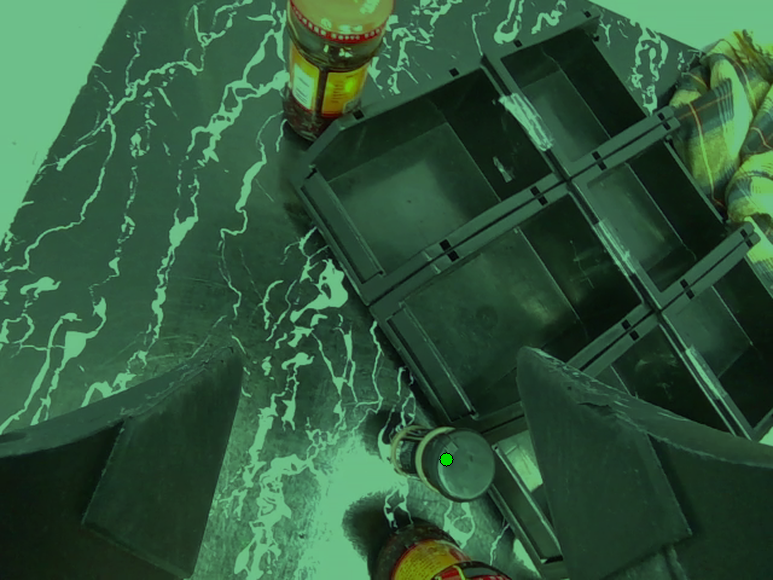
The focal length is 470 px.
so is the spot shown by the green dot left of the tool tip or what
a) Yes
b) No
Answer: b
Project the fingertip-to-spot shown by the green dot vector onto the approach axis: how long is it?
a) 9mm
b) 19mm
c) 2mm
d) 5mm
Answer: b
